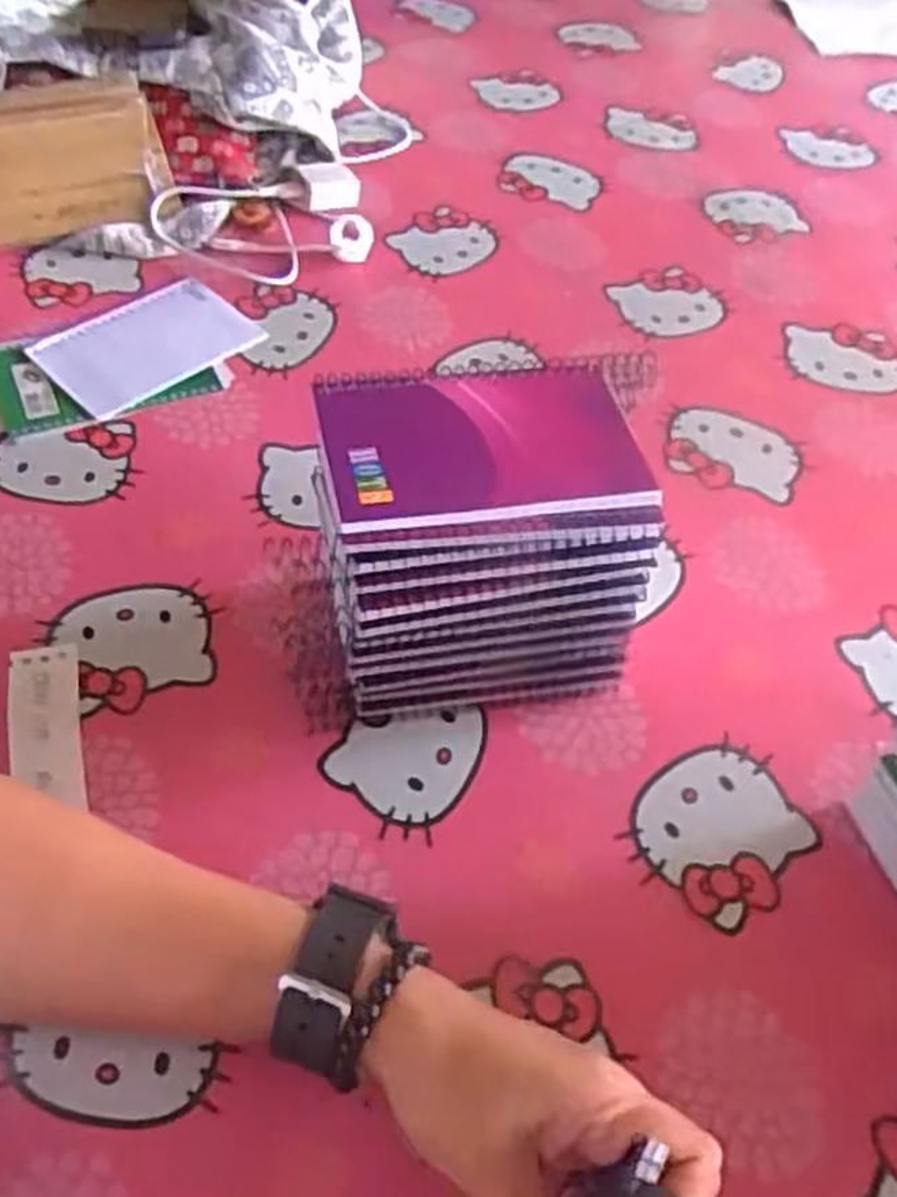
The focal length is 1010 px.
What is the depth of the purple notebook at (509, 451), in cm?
42.1
